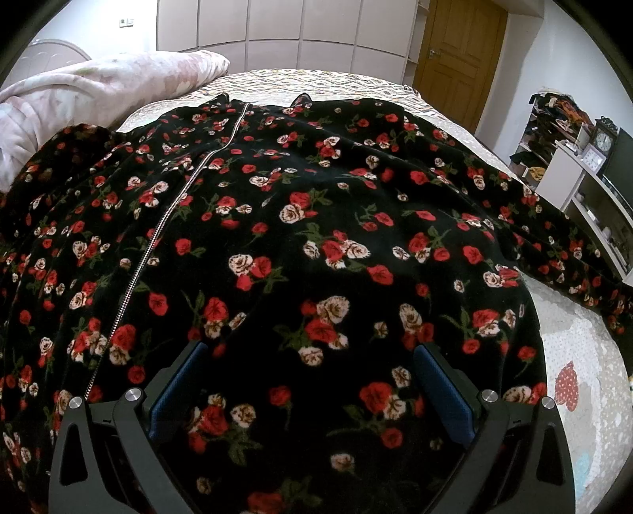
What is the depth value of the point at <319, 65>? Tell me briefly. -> 699 millimetres from the camera.
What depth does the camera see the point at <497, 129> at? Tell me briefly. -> 1745 millimetres from the camera.
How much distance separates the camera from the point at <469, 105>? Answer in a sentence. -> It's 1838 millimetres away.
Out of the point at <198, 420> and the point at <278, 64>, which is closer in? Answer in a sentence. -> The point at <198, 420> is closest.
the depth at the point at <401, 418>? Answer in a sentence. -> It's about 79 millimetres away.
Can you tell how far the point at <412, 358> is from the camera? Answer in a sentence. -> Its depth is about 96 millimetres.
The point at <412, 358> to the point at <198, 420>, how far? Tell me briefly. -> Approximately 92 millimetres.
